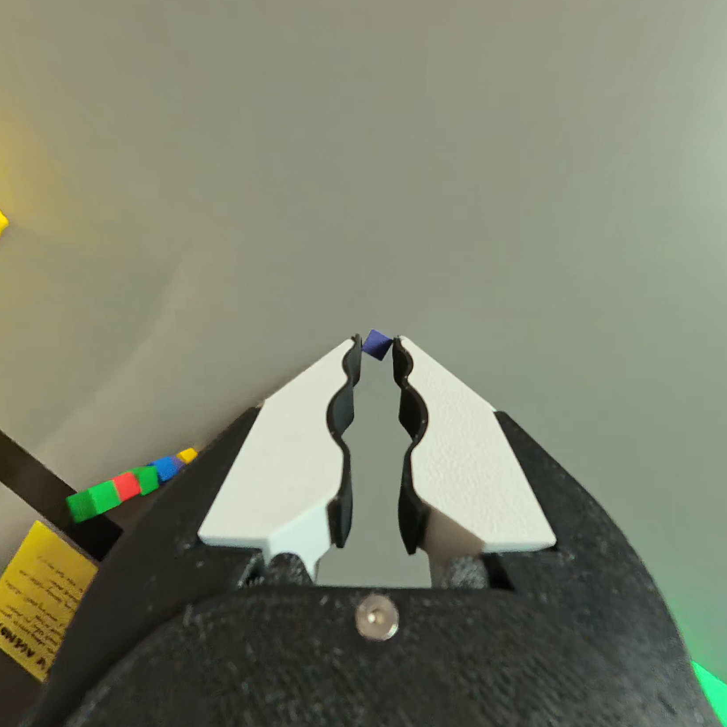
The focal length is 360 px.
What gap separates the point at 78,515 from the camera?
0.435 feet

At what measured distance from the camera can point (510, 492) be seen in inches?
2.77

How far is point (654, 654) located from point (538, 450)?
0.04 m

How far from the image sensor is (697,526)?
0.500 feet

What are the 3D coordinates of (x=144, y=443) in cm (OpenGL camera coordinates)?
(-11.6, -4.4, -19.5)

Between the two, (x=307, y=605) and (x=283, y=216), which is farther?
(x=283, y=216)

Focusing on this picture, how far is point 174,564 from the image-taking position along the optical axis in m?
0.06

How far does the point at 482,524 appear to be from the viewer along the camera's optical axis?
0.211ft

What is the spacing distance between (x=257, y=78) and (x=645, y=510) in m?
0.28

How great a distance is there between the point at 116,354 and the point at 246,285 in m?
0.08

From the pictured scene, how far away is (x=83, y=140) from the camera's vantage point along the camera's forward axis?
0.642 feet

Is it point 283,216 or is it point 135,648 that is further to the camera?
point 283,216

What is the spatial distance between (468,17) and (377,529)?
9.61 inches

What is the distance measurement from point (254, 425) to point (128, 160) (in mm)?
183

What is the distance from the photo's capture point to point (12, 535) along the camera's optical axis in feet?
0.69

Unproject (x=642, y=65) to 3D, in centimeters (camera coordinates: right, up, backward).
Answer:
(12.2, 12.9, -15.2)

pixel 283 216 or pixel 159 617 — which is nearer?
pixel 159 617

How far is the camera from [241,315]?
18.5cm

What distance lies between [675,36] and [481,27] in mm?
82

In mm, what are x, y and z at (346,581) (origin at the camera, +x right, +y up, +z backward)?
(-8, -113, -180)

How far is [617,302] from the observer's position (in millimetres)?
156
